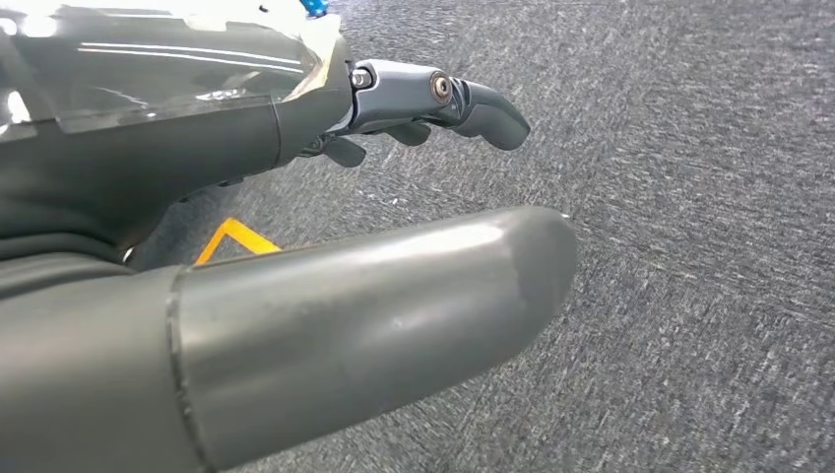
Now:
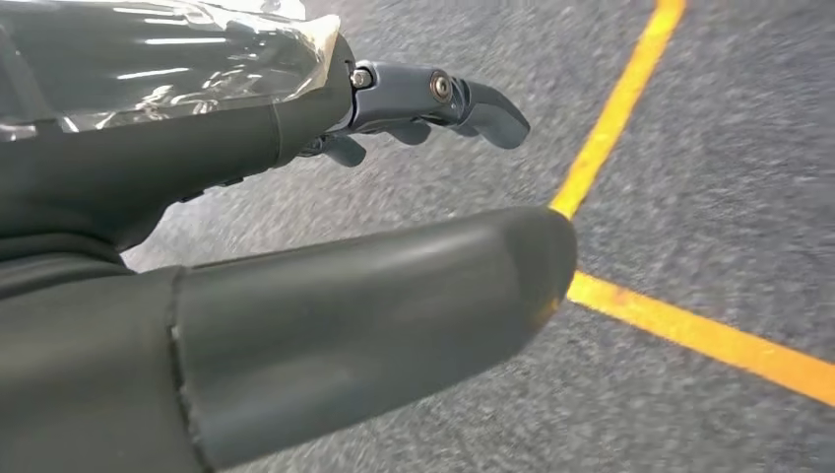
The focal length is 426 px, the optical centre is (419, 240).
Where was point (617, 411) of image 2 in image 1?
[623, 428]
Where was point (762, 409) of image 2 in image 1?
[779, 453]
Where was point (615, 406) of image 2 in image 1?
[622, 423]
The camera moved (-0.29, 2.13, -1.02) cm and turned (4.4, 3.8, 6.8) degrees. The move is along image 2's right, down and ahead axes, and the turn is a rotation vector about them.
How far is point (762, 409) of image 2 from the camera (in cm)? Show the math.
In image 1: (779, 453)
Lens distortion: small
Corrected for the turn = (779, 453) rotated by (-4.4, -3.8, -6.8) degrees = (769, 440)
Disparity in y = 440 - 409 = 31 px
Pixels from centre = 440 - 240 = 200 px
Depth = (focal length * move down - pixels from centre * move ahead) / disparity = (426 * 2.13 - 200 * (-1.02)) / 31 = (907.38 - (-204)) / 31 = 1111.38 / 31 = 35.9 cm
